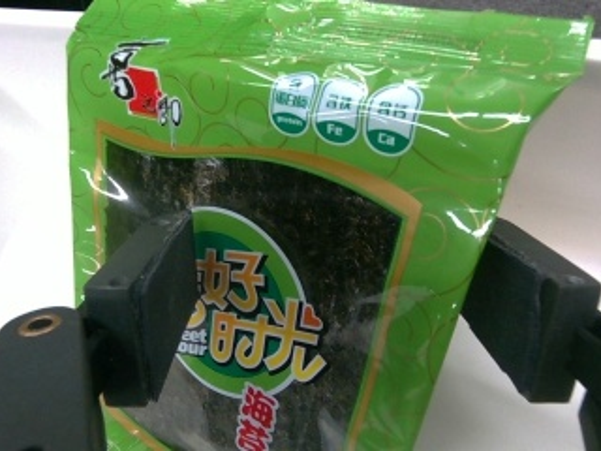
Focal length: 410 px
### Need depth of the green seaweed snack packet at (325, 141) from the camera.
Somewhere near 0.078 m.

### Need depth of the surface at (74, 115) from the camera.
Somewhere near 0.107 m.

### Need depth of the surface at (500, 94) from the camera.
Somewhere near 0.067 m.

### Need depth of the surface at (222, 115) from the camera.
Somewhere near 0.087 m.

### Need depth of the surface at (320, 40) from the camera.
Somewhere near 0.074 m.

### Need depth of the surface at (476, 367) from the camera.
Somewhere near 0.130 m.

